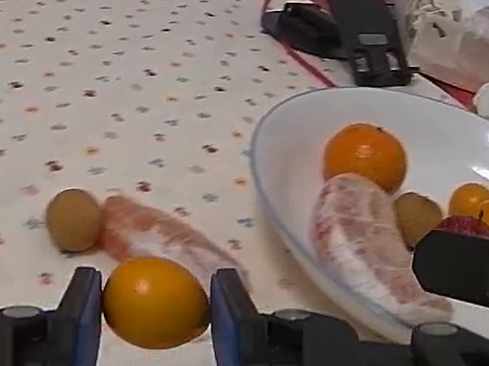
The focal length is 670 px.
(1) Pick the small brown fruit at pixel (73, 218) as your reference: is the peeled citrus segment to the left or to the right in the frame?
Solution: right
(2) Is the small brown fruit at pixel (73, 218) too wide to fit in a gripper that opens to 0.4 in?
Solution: yes
